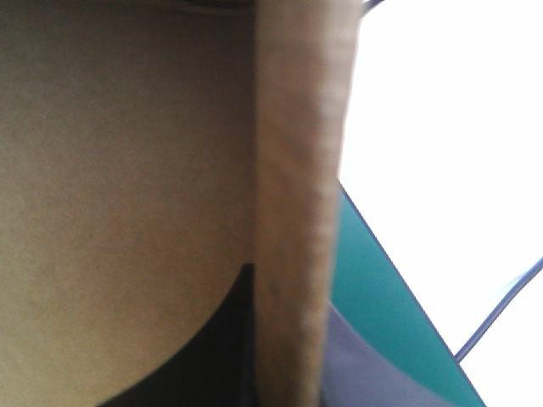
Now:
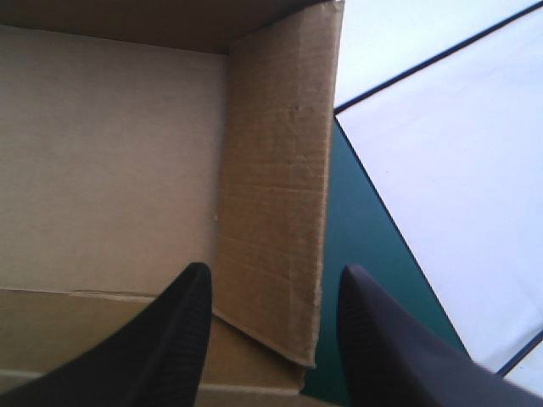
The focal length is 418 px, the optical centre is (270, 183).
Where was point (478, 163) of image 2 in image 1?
[456, 124]
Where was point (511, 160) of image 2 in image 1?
[491, 116]
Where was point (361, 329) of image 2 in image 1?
on the gripper
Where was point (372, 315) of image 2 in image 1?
on the gripper
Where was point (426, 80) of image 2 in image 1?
[392, 27]
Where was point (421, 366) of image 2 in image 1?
on the gripper
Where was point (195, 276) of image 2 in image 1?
on the gripper
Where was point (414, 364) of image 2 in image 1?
on the gripper
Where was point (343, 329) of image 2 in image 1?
on the gripper
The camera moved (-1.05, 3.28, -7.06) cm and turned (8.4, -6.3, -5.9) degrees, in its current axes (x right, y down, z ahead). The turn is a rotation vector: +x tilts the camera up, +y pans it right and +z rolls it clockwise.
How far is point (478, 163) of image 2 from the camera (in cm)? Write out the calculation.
Match in image 1: (456, 124)
Lens distortion: small
Corrected for the turn = (456, 124) rotated by (-8.4, 6.3, 5.9) degrees = (515, 207)
Parallax in y = 207 - 163 = 44 px
Pixels from centre = 207 - 183 = 24 px
Depth = (focal length * move down - pixels from centre * move ahead) / parallax = (418 * 3.28 - 24 * (-7.06)) / 44 = (1371.04 - (-169.44)) / 44 = 1540.48 / 44 = 35.0 cm
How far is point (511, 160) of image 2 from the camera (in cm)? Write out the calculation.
Match in image 1: (491, 116)
Lens distortion: small
Corrected for the turn = (491, 116) rotated by (-8.4, 6.3, 5.9) degrees = (554, 202)
Parallax in x = 554 - 511 = 43 px
Pixels from centre = 554 - 270 = 284 px
Depth = (focal length * move right - pixels from centre * move ahead) / parallax = (418 * (-1.05) - 284 * (-7.06)) / 43 = (-438.9 - (-2005.04)) / 43 = 1566.14 / 43 = 36.4 cm
